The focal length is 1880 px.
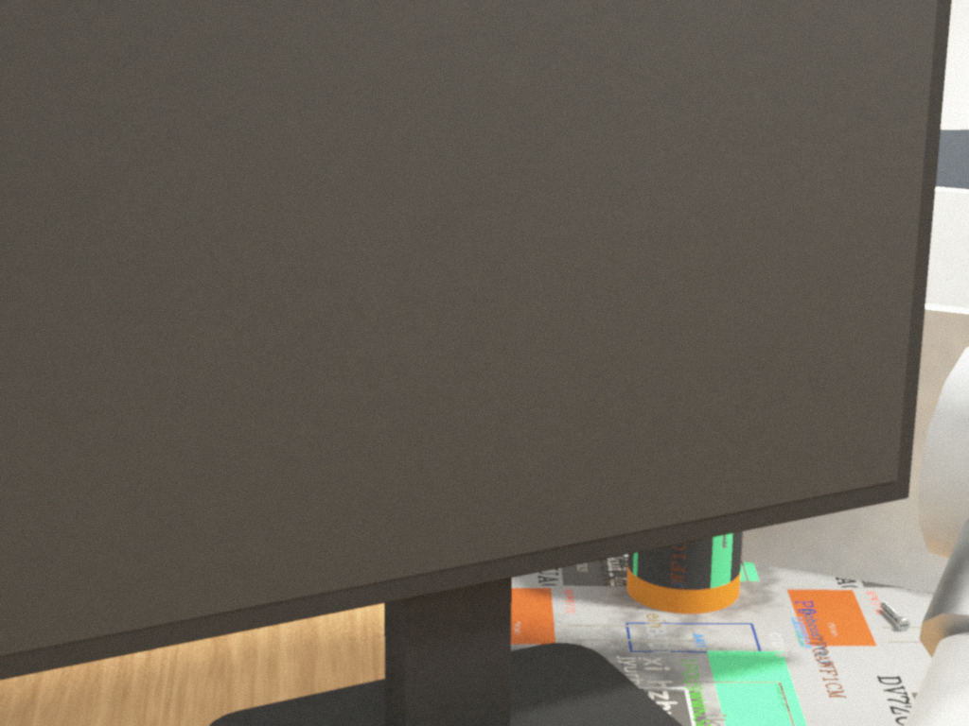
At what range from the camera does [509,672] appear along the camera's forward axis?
90.2cm

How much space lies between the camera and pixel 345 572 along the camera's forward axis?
0.833 metres

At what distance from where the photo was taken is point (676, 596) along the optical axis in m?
1.058

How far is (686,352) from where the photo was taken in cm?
87.9

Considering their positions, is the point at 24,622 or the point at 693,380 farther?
the point at 693,380

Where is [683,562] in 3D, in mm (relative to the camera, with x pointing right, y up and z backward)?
(111, -112, -1050)

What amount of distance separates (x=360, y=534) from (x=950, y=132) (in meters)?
5.287

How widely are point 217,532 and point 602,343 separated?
19.5 cm

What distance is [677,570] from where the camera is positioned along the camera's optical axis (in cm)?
105.2

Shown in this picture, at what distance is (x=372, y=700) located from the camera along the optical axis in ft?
3.093

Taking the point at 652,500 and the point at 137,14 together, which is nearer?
the point at 137,14

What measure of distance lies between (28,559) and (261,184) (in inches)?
7.08

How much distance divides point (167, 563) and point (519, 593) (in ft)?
1.089

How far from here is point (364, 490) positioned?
2.708ft

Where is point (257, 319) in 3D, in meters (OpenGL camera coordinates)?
(-0.094, 0.018, -0.779)

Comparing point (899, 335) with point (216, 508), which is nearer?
point (216, 508)

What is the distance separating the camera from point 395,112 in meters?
0.778

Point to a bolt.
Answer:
[899, 620]
